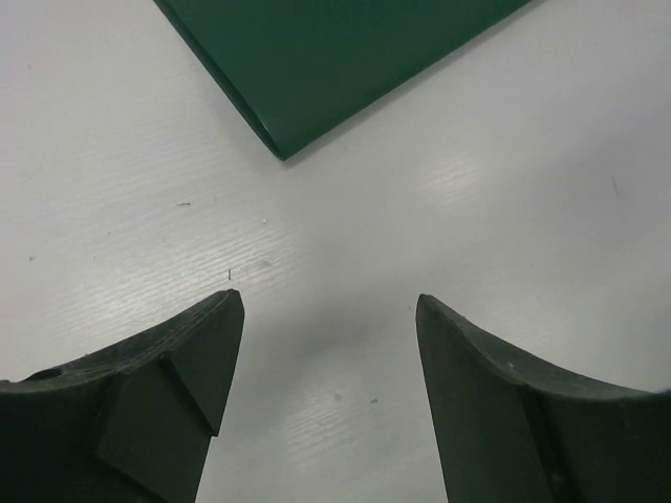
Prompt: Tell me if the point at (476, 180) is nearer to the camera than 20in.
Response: yes

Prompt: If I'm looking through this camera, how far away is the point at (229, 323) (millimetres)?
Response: Somewhere near 132mm.

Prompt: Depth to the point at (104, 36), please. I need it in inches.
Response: About 10.1in.

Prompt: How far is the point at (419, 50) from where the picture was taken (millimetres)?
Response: Around 271mm.

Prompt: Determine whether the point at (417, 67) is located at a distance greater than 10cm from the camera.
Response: yes

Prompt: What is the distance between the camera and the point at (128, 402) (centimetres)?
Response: 7.2cm, roughly.

